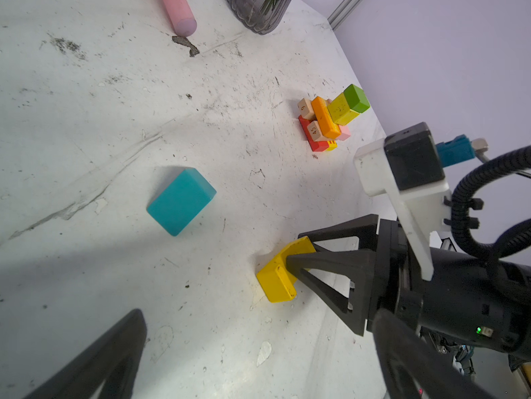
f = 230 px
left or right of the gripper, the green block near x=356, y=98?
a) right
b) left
a)
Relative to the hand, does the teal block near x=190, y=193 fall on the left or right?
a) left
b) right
a)
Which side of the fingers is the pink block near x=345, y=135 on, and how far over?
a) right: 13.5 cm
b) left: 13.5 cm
a)
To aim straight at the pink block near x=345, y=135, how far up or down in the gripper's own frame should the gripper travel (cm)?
up: 0.4 cm
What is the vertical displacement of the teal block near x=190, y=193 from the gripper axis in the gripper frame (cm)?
up: 1.1 cm
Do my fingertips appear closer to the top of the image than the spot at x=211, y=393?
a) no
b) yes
b)
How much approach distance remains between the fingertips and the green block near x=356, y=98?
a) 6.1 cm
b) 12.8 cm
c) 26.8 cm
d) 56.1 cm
c)
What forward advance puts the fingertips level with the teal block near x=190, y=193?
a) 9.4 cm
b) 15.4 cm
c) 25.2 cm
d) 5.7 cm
a)
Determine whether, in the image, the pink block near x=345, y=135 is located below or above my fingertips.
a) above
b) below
a)
